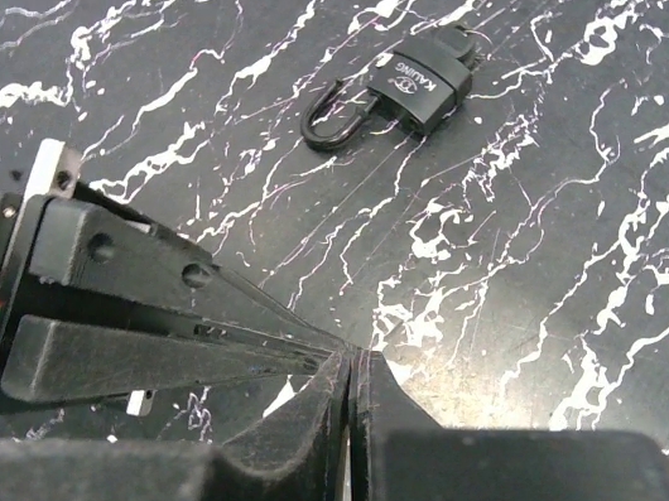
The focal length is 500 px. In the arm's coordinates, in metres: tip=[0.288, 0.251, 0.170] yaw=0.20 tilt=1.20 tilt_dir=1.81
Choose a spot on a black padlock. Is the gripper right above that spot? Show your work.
Black padlock: pixel (419, 83)
Spot straight below the gripper: (384, 413)
Error right in the image: about 0.027 m
Error up in the image: about 0.207 m
Image right, in the arm's axes = (cos(yaw), sin(yaw)) = (cos(0.20), sin(0.20)) = (0.980, 0.199)
Image up, in the arm's axes = (-sin(yaw), cos(yaw)) = (-0.199, 0.980)
Move = error right * image right + error up * image up = 0.027 * (0.980, 0.199) + 0.207 * (-0.199, 0.980) = (-0.015, 0.208) m
Goal = tip + move = (0.288, 0.251) + (-0.015, 0.208) = (0.273, 0.459) m
Distance to move = sqrt((-0.015)^2 + 0.208^2) = 0.209 m
Lined up (within 0.02 m)? 0.209 >= 0.02, so no
